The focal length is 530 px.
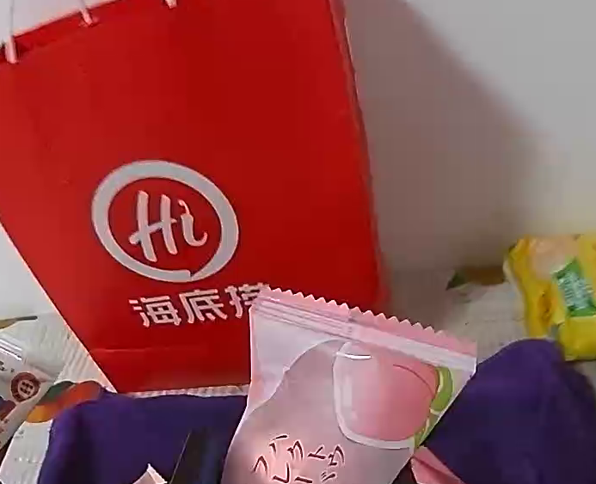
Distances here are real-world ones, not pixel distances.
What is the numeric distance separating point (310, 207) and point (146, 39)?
12.1 cm

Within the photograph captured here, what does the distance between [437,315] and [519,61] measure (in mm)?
205

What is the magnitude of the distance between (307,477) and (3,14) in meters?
0.38

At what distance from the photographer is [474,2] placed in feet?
1.03

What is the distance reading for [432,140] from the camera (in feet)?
1.25

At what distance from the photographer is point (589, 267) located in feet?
1.10

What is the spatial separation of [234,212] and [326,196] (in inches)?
1.97

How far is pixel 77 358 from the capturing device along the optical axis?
450 millimetres

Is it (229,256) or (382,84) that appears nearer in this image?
(229,256)

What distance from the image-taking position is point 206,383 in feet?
1.26

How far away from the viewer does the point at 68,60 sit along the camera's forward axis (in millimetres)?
233

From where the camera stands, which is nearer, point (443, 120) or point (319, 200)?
point (319, 200)

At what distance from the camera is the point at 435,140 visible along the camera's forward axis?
1.251ft

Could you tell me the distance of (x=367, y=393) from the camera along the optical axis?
0.301 ft

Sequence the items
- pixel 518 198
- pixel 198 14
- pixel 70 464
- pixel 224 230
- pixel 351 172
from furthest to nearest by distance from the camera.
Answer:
pixel 518 198
pixel 70 464
pixel 224 230
pixel 351 172
pixel 198 14

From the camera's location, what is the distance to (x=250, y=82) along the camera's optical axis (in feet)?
0.79

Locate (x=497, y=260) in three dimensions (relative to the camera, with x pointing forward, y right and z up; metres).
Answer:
(0.439, 0.173, -0.013)

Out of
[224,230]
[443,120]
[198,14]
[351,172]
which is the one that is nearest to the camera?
[198,14]

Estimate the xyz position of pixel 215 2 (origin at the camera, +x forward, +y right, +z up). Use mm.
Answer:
(218, -36, 108)

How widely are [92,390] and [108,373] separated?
0.04 metres

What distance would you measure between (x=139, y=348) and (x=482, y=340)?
9.99 inches

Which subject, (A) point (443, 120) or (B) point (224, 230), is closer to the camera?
(B) point (224, 230)

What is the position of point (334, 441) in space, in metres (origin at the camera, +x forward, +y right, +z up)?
(0.094, 0.007, -0.037)
